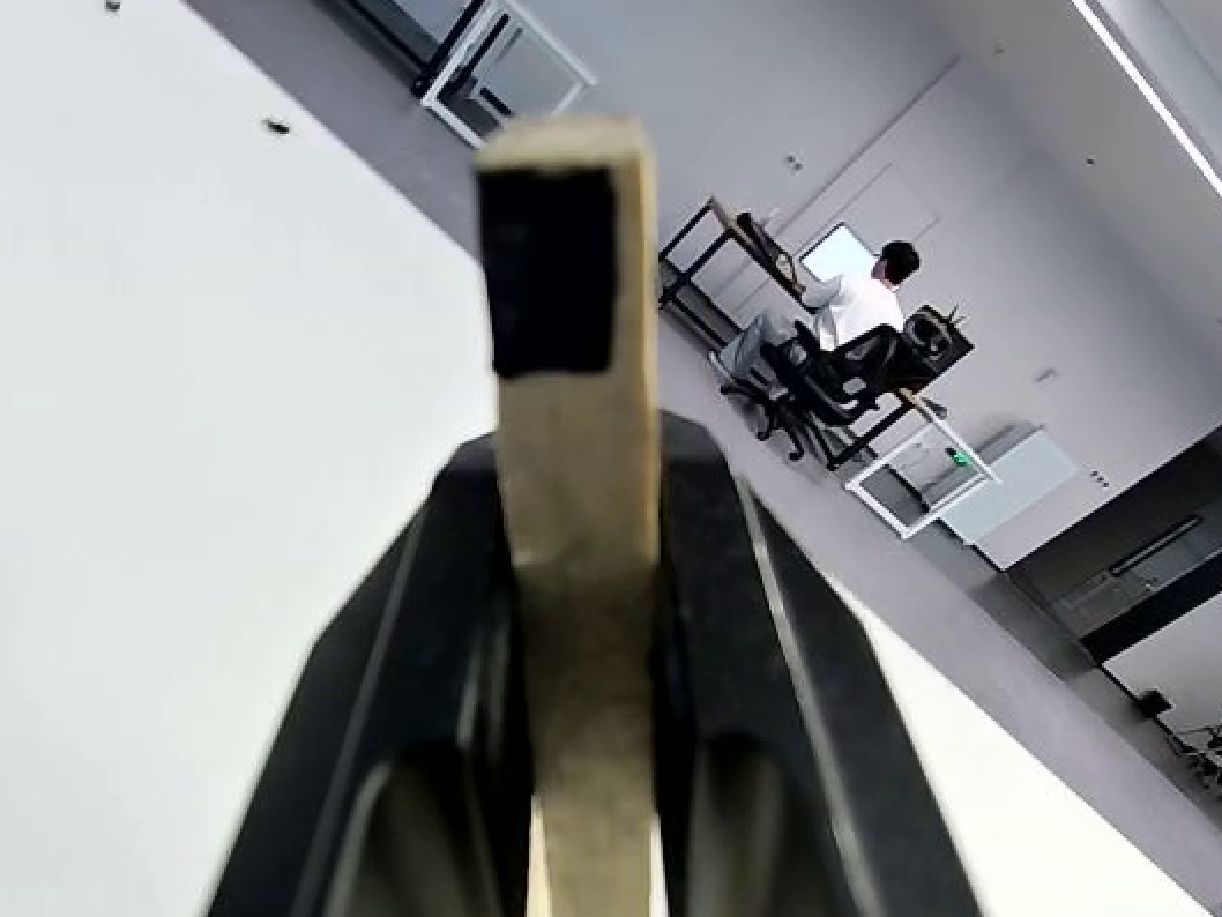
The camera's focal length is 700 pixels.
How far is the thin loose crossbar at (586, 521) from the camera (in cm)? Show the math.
Real span: about 1.4 cm
Opposite edges: (504, 527), (659, 516)
Apparent span = sqrt((659 - 504)^2 + (527 - 516)^2) = 155 px
Distance = focal length * real span / apparent span = 700 * 1.4 / 155 = 6.3 cm
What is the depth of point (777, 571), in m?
0.063
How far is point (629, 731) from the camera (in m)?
0.071
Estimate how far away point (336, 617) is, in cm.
6.4
